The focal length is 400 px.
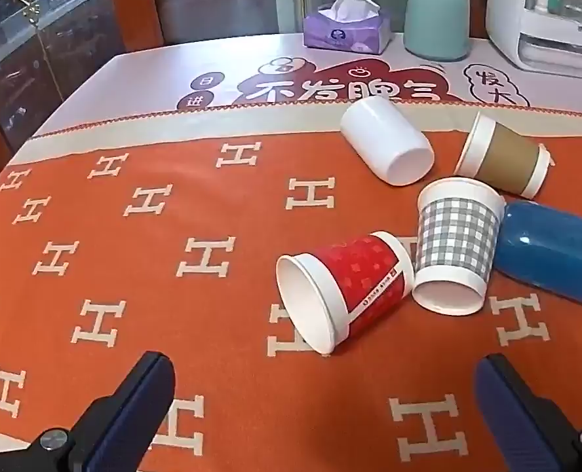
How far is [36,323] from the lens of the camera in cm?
33.5

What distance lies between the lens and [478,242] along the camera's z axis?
274mm

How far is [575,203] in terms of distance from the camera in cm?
36.9

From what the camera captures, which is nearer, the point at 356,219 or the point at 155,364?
the point at 155,364

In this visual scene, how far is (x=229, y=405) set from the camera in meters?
0.273

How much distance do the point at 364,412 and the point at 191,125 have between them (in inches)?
17.08

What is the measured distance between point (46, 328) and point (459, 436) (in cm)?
36.8

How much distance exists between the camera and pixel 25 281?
1.221 ft

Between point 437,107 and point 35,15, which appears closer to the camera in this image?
point 437,107

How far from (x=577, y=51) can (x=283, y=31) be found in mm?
605

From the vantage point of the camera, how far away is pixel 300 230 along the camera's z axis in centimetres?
38.2

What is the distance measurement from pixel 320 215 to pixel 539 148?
0.785 feet

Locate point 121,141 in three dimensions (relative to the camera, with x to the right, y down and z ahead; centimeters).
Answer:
(-24.4, -13.4, 53.1)

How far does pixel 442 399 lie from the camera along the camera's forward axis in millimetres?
257

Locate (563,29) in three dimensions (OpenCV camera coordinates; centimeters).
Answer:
(45.5, -36.0, 50.5)

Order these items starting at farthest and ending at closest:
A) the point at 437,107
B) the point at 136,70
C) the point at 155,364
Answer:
the point at 136,70, the point at 437,107, the point at 155,364

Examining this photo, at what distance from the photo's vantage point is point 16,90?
125.5 centimetres

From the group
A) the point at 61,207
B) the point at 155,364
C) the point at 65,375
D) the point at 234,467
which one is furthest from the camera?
the point at 61,207

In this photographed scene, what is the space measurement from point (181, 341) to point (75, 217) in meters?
0.233

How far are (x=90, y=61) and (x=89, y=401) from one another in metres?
1.997

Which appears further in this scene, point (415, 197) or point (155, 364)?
point (415, 197)

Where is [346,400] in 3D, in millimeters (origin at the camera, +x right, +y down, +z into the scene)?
(38, 117, 267)

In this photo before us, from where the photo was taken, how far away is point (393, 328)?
0.990 feet
